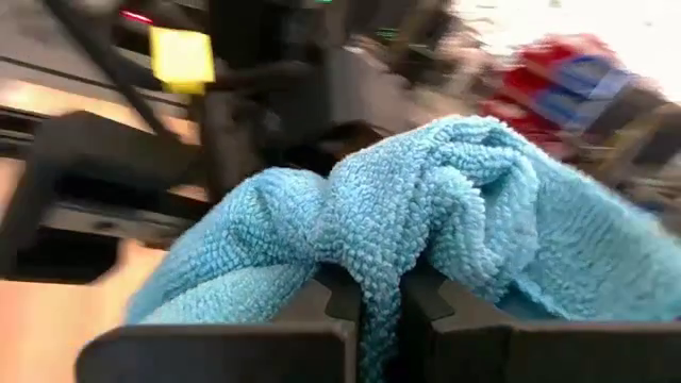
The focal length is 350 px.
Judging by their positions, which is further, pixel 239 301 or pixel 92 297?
pixel 92 297

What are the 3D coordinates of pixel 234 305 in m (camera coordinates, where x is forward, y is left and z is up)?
(0.075, 0.023, -0.025)

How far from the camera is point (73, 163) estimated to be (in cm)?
10.1

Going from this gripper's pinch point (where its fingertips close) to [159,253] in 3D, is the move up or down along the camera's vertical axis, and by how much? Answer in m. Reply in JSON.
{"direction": "down", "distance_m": 0.046}

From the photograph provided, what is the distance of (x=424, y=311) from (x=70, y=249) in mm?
134

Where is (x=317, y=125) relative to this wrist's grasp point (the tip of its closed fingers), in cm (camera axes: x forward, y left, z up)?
(3.9, 2.0, 4.8)

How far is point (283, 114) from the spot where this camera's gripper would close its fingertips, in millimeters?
81

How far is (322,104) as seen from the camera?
0.149m

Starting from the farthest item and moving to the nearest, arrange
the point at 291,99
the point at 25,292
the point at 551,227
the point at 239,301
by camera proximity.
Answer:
the point at 25,292, the point at 291,99, the point at 551,227, the point at 239,301

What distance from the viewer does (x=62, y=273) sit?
12.3 centimetres

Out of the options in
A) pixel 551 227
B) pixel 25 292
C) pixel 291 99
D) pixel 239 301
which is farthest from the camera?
pixel 25 292

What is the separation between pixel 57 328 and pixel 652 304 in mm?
353

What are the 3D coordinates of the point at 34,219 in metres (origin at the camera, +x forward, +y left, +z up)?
(0.108, 0.097, -0.008)

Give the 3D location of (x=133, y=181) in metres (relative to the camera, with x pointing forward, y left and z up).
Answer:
(0.116, 0.070, 0.004)

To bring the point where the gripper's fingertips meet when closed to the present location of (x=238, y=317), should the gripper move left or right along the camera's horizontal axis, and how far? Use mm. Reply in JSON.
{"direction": "left", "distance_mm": 32}

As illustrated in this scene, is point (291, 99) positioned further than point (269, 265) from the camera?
Yes

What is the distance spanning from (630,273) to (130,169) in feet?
0.495

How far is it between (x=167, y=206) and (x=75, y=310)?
23.0 cm

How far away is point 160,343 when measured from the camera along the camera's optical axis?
0.033 m

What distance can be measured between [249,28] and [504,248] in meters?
0.155

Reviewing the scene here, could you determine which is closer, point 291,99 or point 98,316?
point 291,99

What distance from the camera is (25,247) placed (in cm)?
11.5

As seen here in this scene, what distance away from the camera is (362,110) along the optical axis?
0.150 m

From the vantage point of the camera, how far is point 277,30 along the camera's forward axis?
17.4cm

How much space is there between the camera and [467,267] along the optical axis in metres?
0.079

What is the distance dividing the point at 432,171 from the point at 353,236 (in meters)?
0.025

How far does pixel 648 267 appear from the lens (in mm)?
90
